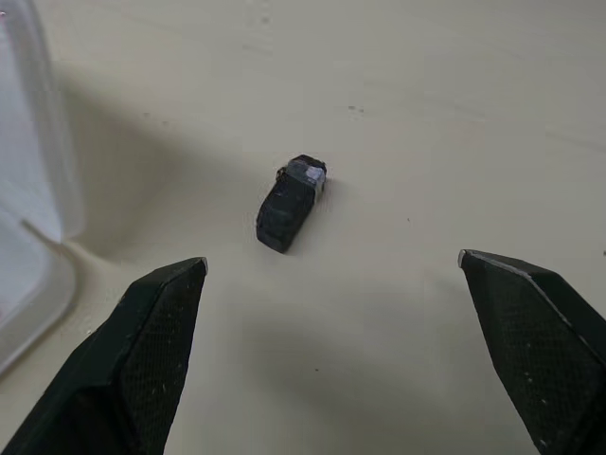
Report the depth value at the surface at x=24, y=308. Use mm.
That's 134 mm.
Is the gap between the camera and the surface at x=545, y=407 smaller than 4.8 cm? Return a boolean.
False
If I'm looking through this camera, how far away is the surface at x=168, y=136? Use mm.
Somewhere near 187 mm.
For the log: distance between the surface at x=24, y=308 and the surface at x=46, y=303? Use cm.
It comes to 0.9 cm.
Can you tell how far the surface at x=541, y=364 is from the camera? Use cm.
That's 6.9 cm.
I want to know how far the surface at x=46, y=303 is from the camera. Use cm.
Somewhere near 13.4 cm.
